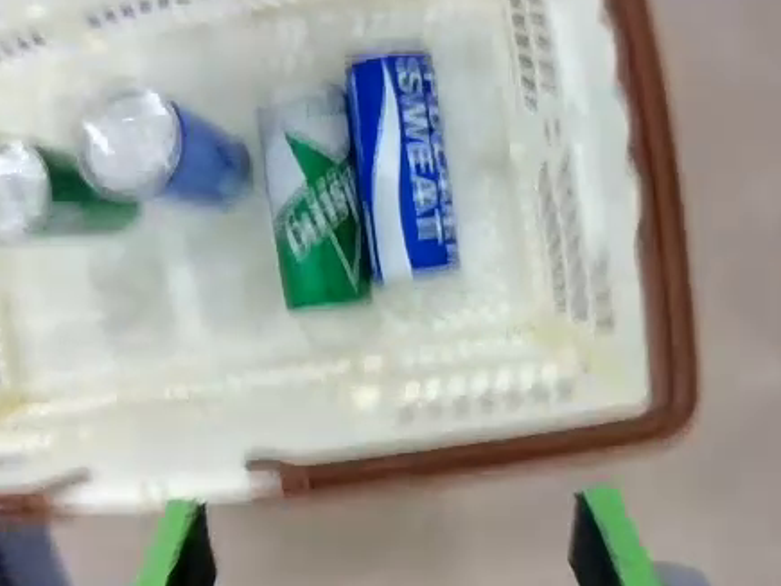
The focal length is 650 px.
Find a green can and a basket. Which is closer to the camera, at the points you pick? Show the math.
Green can: at (315, 200), depth ~ 34.7 cm
Basket: at (611, 245), depth ~ 23.0 cm
Compare the depths: 23.0 < 34.7
Answer: basket
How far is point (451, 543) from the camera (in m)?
0.431
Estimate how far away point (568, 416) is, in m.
0.230
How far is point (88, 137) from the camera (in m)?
0.268
